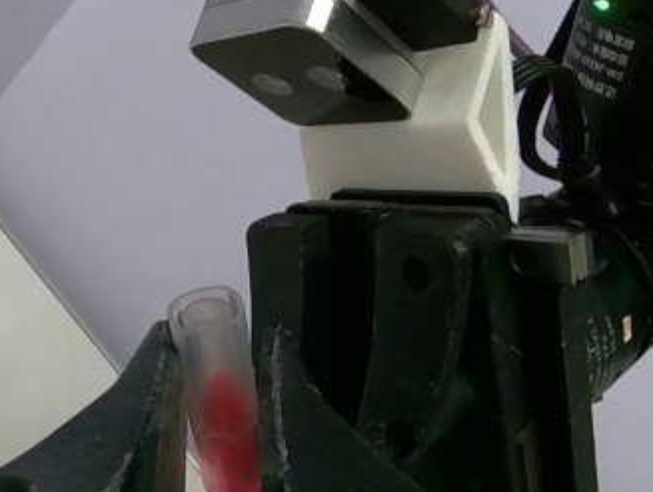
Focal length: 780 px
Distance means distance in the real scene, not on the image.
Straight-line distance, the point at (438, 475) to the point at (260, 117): 656 mm.
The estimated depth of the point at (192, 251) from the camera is 823 mm.
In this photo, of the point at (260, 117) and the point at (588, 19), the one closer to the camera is the point at (588, 19).
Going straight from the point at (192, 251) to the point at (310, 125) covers 640 mm.
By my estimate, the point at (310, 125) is 199 mm from the camera.
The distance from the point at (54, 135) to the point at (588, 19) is 755 mm.
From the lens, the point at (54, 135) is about 862 mm away.
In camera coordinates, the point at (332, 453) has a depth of 89 mm.
